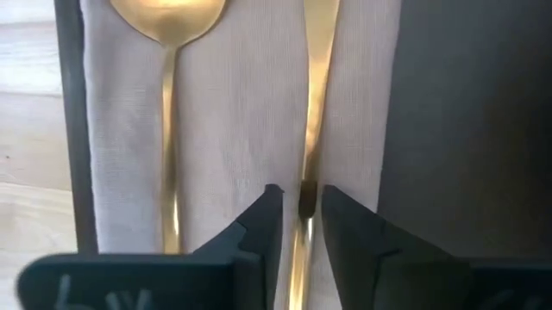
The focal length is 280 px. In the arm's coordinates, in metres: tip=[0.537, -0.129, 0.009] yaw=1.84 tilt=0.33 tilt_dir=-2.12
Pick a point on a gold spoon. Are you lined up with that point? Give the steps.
Gold spoon: pixel (173, 21)
Where the gripper would land: (302, 197)
Offset right in the image ≈ -0.053 m
Offset up in the image ≈ 0.071 m
Image right, in the arm's axes = (cos(yaw), sin(yaw)) = (cos(1.84), sin(1.84)) = (-0.266, 0.964)
Image up, in the arm's axes = (-sin(yaw), cos(yaw)) = (-0.964, -0.266)
Move = offset right × image right + offset up × image up = -0.053 × (-0.266, 0.964) + 0.071 × (-0.964, -0.266) = (-0.054, -0.070) m
Target = tip + move = (0.537, -0.129) + (-0.054, -0.070) = (0.483, -0.199) m
Distance to move = √((-0.054)² + (-0.070)²) = 0.088 m
Lined up (within 0.02 m)? 0.088 ≥ 0.02, so no
